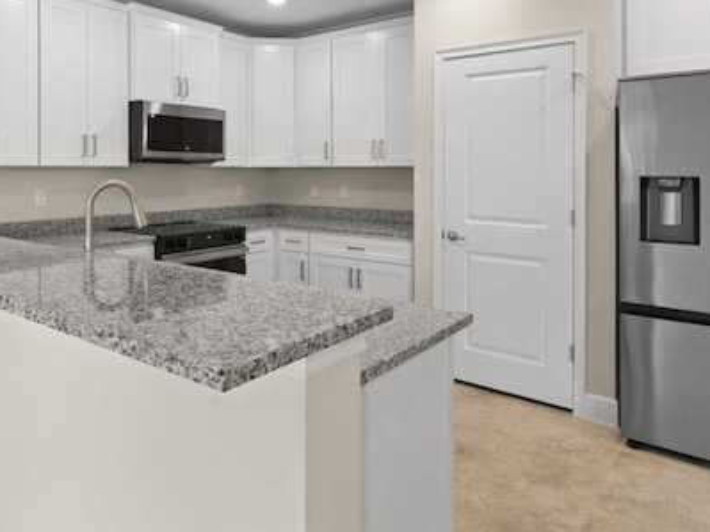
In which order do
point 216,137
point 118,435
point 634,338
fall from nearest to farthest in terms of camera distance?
point 118,435 → point 634,338 → point 216,137

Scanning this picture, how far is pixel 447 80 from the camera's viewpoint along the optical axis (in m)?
3.68

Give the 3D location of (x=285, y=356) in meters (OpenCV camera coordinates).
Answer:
(-0.10, 0.13, 0.85)

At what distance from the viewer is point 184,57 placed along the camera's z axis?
4.07 metres

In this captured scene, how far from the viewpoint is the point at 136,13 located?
147 inches

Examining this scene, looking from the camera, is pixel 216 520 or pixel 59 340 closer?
pixel 216 520

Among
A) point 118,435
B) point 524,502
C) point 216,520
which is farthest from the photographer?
point 524,502

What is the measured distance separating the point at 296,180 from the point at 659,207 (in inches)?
128

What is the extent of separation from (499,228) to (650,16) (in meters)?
1.33

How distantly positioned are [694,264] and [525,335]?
3.38 feet

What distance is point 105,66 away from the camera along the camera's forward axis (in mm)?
3588

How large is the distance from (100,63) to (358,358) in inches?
129

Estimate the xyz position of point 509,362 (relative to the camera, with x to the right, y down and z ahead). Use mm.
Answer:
(917, 569, 3665)

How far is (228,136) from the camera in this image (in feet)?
15.1

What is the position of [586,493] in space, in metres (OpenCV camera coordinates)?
(0.96, 0.95, 2.61)

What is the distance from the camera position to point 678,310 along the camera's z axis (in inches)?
114

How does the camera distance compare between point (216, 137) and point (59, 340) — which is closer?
point (59, 340)

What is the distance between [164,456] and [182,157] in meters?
3.11

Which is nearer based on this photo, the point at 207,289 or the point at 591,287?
the point at 207,289

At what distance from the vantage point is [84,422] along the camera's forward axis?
59.2 inches

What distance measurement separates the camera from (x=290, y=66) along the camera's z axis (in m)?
4.83

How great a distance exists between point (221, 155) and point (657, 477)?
3.34 metres

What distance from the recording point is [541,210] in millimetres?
3435
